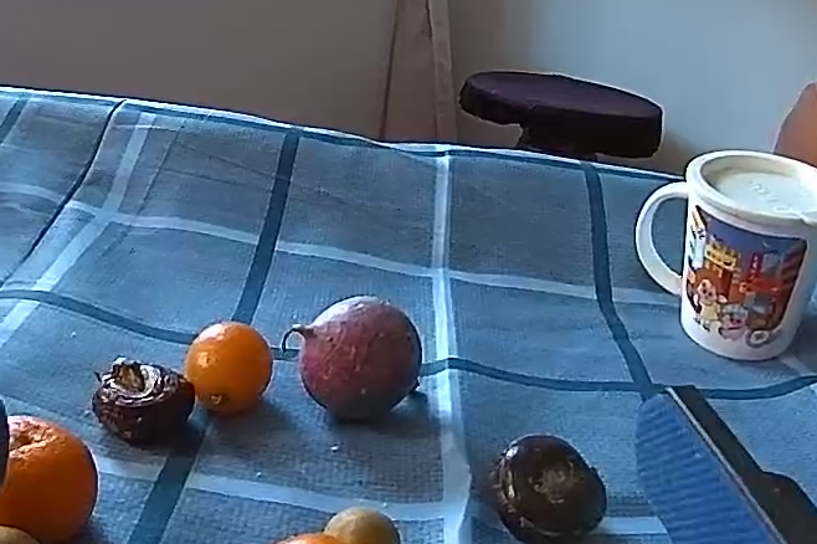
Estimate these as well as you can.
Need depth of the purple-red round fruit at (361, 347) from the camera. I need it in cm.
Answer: 29.3 cm
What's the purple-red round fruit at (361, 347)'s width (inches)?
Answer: 2.0 in
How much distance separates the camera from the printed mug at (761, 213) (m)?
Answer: 0.340 m
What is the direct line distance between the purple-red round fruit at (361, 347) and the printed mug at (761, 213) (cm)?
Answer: 21.8 cm
